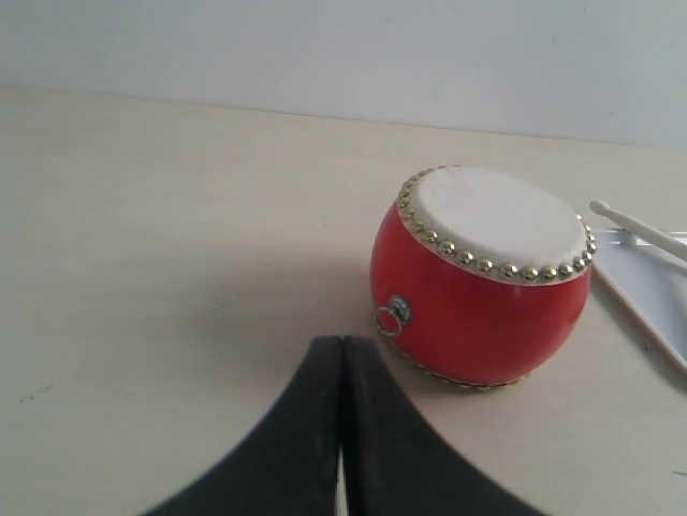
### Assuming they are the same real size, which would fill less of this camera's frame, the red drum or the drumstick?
the drumstick

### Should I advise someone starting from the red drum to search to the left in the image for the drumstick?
no

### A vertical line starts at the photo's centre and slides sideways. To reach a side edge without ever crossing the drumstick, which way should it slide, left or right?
left

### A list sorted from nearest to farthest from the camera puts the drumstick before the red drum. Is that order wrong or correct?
wrong

